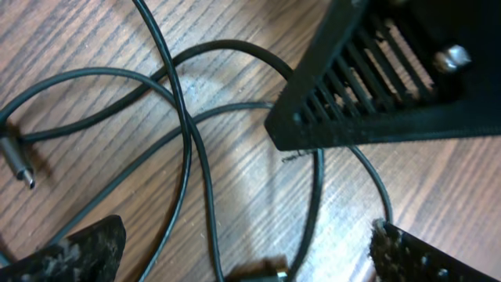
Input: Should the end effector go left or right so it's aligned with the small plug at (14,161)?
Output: left
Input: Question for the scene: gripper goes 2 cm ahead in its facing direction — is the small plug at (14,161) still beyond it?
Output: yes
